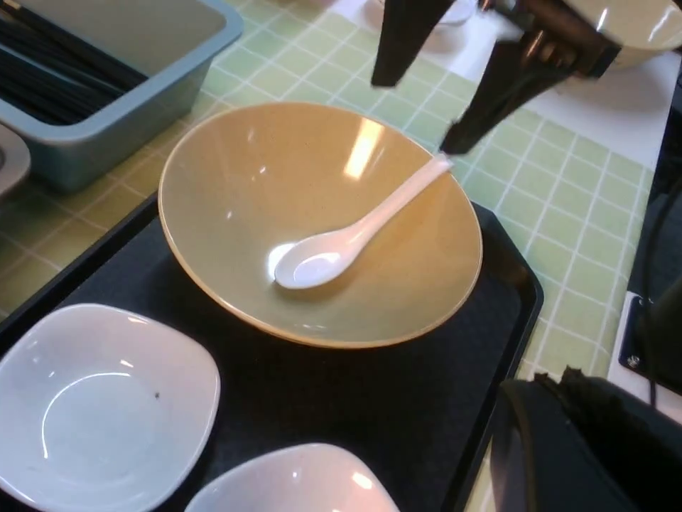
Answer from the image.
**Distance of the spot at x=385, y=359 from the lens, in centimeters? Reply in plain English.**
The spot at x=385, y=359 has a depth from the camera of 46.0 cm.

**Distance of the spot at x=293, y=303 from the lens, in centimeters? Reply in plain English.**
The spot at x=293, y=303 has a depth from the camera of 46.8 cm.

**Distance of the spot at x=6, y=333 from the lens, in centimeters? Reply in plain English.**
The spot at x=6, y=333 has a depth from the camera of 39.2 cm.

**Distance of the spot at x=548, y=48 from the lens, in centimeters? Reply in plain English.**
The spot at x=548, y=48 has a depth from the camera of 32.1 cm.

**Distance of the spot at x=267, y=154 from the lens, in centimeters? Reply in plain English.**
The spot at x=267, y=154 has a depth from the camera of 49.4 cm.

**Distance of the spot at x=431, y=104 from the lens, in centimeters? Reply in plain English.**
The spot at x=431, y=104 has a depth from the camera of 70.3 cm.

